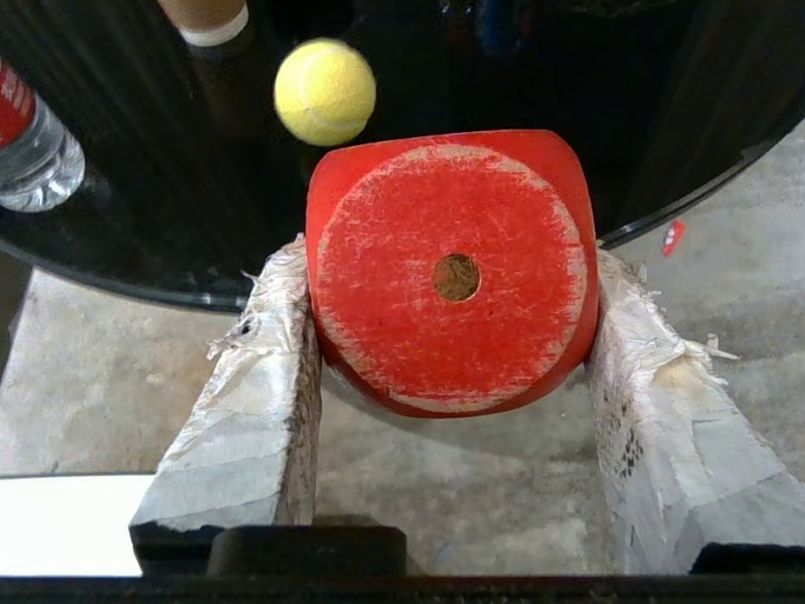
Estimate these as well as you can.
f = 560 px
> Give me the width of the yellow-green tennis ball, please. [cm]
~6.4 centimetres
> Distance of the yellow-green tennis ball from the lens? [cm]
~34.3 centimetres
